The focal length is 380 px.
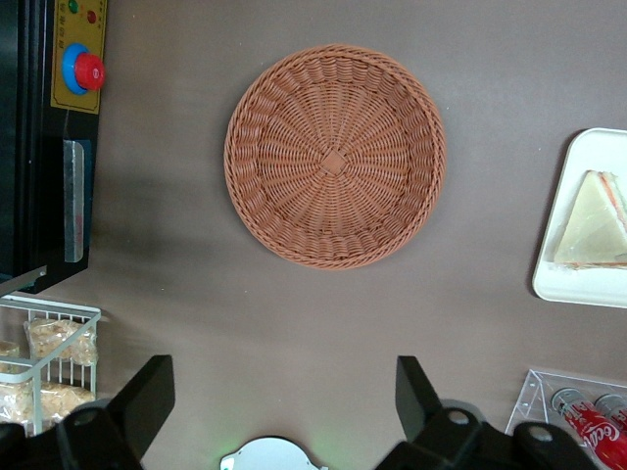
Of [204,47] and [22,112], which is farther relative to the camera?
[204,47]

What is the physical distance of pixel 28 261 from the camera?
443mm

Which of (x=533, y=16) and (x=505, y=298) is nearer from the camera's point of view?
(x=533, y=16)

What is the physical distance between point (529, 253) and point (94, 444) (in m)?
0.630

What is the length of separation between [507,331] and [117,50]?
2.390 feet

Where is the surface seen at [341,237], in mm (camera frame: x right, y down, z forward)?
(38, -4, 567)

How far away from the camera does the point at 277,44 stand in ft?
1.687

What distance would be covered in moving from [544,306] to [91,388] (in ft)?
2.514

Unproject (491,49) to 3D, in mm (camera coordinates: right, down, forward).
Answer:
(238, -259, 512)

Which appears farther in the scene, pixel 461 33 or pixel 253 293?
pixel 253 293

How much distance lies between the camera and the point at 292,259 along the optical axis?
1.772ft

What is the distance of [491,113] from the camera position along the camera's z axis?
0.534 metres

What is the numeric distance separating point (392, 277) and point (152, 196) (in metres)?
0.391

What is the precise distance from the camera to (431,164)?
1.657 ft

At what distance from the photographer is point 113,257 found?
599 mm

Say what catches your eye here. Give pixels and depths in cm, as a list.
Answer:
- pale wedge (592, 220): 56.8 cm

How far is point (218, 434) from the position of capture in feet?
2.263

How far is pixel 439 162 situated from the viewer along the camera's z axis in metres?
0.496
